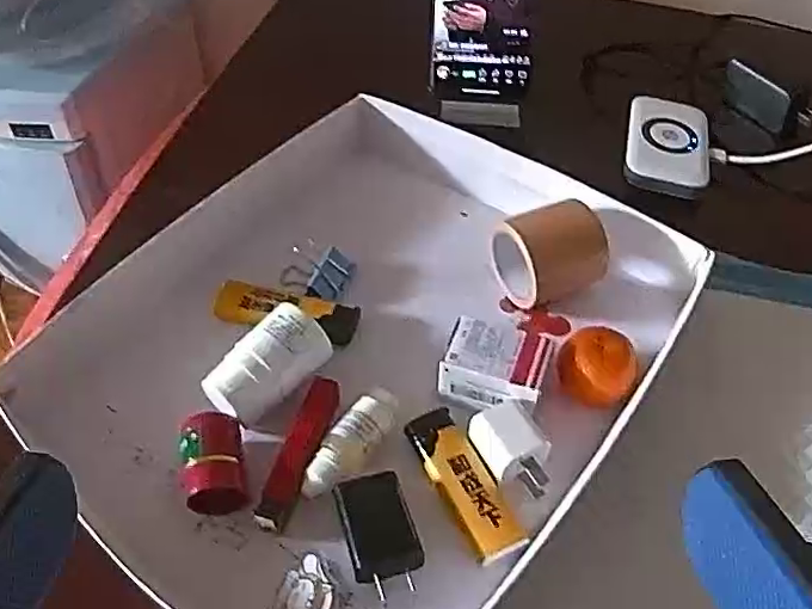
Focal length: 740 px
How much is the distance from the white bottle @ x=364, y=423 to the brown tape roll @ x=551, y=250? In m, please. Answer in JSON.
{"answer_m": 0.130}
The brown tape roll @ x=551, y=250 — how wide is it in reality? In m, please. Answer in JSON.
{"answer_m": 0.066}
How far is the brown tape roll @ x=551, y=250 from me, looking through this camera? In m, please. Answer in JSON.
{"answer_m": 0.371}
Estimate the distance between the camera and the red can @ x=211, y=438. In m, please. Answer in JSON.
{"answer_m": 0.318}
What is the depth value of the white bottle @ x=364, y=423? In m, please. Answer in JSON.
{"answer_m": 0.332}
